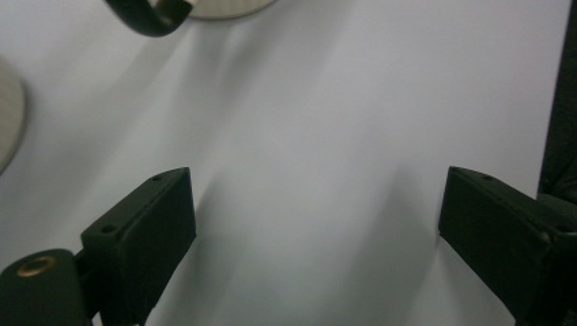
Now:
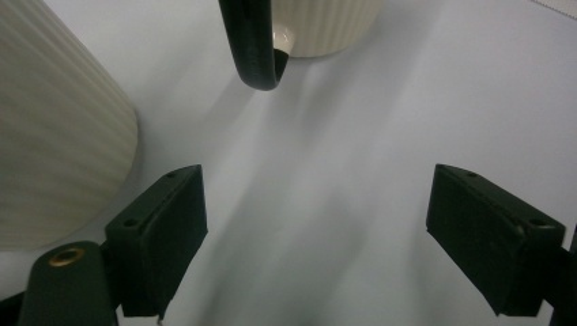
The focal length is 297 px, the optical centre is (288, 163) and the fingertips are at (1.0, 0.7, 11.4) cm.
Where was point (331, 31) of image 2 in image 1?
out of view
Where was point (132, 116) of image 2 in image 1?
[17, 89]
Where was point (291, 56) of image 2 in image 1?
[203, 14]
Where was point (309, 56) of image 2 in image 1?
[226, 15]
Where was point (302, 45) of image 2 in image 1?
[215, 3]
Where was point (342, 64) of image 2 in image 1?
[268, 22]
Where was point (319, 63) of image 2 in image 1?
[242, 23]
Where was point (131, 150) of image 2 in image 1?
[12, 127]
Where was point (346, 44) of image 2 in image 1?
[267, 0]
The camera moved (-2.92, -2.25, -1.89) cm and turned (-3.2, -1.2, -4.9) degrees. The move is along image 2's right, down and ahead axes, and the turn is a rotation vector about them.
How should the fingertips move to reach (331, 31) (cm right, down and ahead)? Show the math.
Same point in image 1: out of view, so can't triangulate
Estimated depth ≈ 13.3 cm
Right of the camera = (x − centre x) × depth / focal length = (331 − 288) × 13.3 / 297 = 1.9 cm
Down from the camera = (y − centre y) × depth / focal length = (31 − 163) × 13.3 / 297 = -5.9 cm
From the fingertips = (right, down, depth) − fingertips = (1.9, -5.9, 13.3) − (1.0, 0.7, 11.4) = (0.9, -6.6, 1.9) cm
If I closed now, would that point be between the fingertips? no
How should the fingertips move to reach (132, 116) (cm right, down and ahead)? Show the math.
Same point in image 1: (17, 89)
Lens distortion: small
Corrected for the turn = (17, 89) rotated by (3.2, 1.2, 4.9) degrees = (31, 50)
Disparity in x = 31 − 132 = -101 px
Pixels from centre = 31 − 288 = -257 px
Depth = (focal length × move right − pixels from centre × move ahead) / disparity = (297 × (-2.92) − (-257) × (-1.89)) / (-101) = (-867.24 − 485.73) / (-101) = -1352.97 / (-101) = 13.4 cm
Right of the camera = (x − centre x) × depth / focal length = (132 − 288) × 13.4 / 297 = -7.0 cm
Down from the camera = (y − centre y) × depth / focal length = (116 − 163) × 13.4 / 297 = -2.1 cm
From the fingertips = (right, down, depth) − fingertips = (-7.0, -2.1, 13.4) − (1.0, 0.7, 11.4) = (-8.0, -2.8, 2.0) cm
If I closed now, would that point be between the fingertips? no
